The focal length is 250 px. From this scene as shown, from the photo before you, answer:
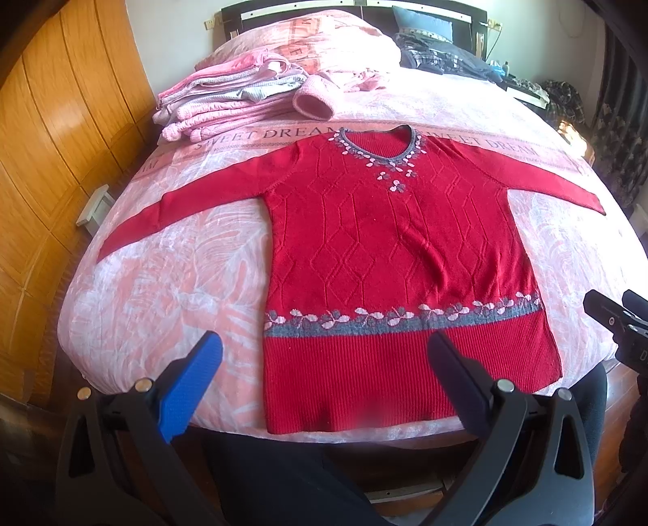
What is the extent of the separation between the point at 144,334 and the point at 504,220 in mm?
610

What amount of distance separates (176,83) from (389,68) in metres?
1.853

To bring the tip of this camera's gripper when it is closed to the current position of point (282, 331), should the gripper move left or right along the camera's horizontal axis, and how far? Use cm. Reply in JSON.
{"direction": "left", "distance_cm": 5.0}

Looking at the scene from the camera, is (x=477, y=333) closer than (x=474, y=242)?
Yes

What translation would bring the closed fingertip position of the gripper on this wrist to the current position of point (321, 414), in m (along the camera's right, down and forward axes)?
(-0.004, 0.121, 0.095)

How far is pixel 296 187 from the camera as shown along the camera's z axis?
0.416 m

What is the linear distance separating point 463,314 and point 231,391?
0.290 meters

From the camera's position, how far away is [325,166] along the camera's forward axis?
0.446m

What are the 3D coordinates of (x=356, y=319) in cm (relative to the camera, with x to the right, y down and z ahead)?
(3.6, 6.2, 28.2)

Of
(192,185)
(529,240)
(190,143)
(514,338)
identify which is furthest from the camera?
(190,143)

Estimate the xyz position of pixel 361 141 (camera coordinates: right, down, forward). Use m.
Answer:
(0.079, -0.271, 0.492)

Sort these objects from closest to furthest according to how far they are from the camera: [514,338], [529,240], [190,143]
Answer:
[514,338]
[529,240]
[190,143]

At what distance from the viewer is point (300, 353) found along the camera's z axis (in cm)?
26.3

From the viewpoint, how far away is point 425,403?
22.2 cm

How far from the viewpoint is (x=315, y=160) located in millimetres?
464

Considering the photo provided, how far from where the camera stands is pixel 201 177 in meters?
0.473

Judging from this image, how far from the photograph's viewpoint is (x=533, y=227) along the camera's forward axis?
13.29 inches

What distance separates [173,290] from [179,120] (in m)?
0.511

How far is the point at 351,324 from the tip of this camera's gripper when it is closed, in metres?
0.155

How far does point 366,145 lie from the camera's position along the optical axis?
1.583 ft

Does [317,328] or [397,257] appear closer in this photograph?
[317,328]

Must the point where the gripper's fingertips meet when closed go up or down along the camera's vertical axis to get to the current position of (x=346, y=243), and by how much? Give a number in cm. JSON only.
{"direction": "up", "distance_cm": 6.5}

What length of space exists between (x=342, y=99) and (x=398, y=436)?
805mm

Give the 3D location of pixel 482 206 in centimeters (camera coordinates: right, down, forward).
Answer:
(27.9, -10.4, 36.6)

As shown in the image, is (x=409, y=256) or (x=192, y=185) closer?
(x=409, y=256)

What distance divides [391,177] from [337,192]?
0.106 m

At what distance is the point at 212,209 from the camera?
0.412m
